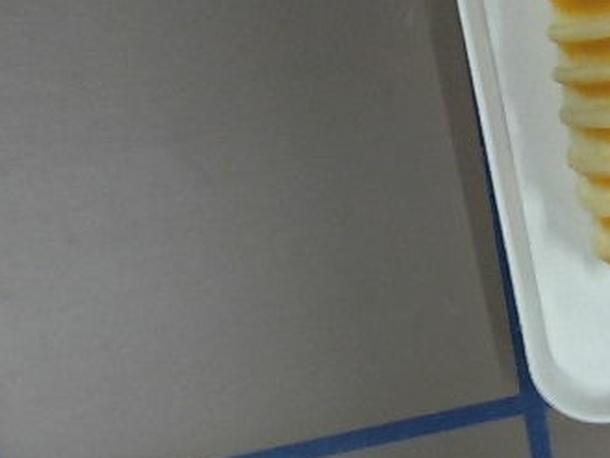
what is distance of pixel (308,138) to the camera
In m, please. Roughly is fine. About 0.34 meters
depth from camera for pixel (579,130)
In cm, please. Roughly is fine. About 31 centimeters
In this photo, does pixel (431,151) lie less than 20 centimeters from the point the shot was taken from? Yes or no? No
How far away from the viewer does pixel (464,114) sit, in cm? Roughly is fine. About 34 centimeters
